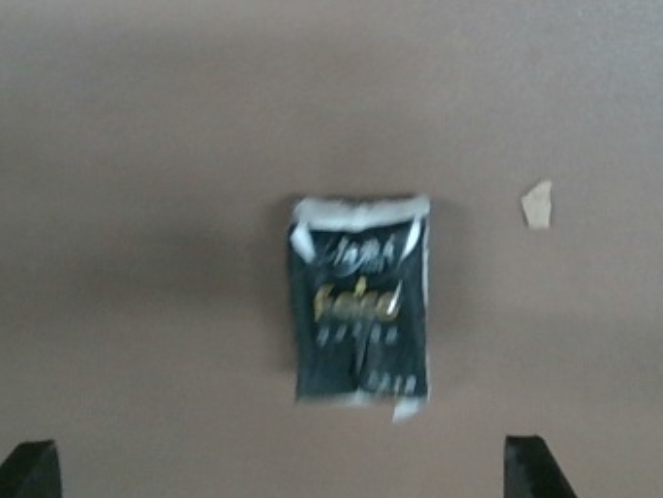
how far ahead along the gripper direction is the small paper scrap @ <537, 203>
Approx. 0.134 meters.
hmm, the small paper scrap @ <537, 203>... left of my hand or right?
right
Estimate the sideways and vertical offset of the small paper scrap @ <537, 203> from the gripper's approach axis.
0.092 meters to the right, 0.034 meters up.
